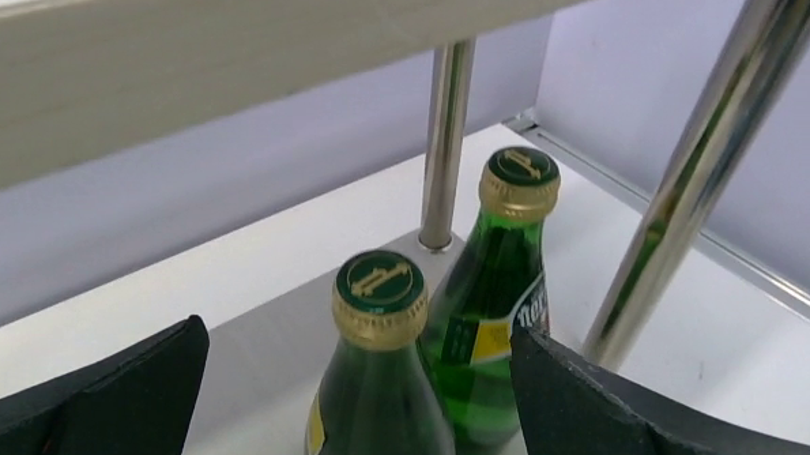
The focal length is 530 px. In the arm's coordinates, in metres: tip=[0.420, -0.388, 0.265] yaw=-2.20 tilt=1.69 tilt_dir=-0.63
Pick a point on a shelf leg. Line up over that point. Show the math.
Shelf leg: at (771, 33)
Where the gripper would land: (356, 339)
Gap right in the image ~ 0.136 m
Gap up in the image ~ 0.088 m
Image right, in the arm's axes = (cos(yaw), sin(yaw)) = (cos(-2.20), sin(-2.20)) = (-0.589, -0.808)
Image up, in the arm's axes = (-sin(yaw), cos(yaw)) = (0.808, -0.589)
Move = gap right * image right + gap up * image up = 0.136 * (-0.589, -0.808) + 0.088 * (0.808, -0.589) = (-0.009, -0.162) m
New position = tip + move = (0.420, -0.388) + (-0.009, -0.162) = (0.411, -0.550) m
Length of the move = sqrt((-0.009)**2 + (-0.162)**2) = 0.162 m
Lined up already (within 0.02 m)? 0.162 >= 0.02, so no
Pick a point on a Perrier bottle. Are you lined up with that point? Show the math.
Perrier bottle: at (377, 448)
Where the gripper would land: (356, 339)
Gap right in the image ~ 0.007 m
Gap up in the image ~ -0.005 m
Image right, in the arm's axes = (cos(yaw), sin(yaw)) = (cos(-2.20), sin(-2.20)) = (-0.589, -0.808)
Image up, in the arm's axes = (-sin(yaw), cos(yaw)) = (0.808, -0.589)
Move = gap right * image right + gap up * image up = 0.007 * (-0.589, -0.808) + (-0.005) * (0.808, -0.589) = (-0.008, -0.003) m
New position = tip + move = (0.420, -0.388) + (-0.008, -0.003) = (0.412, -0.391) m
Length of the move = sqrt((-0.008)**2 + (-0.003)**2) = 0.009 m
Lined up (within 0.02 m)? 0.009 < 0.02, so yes
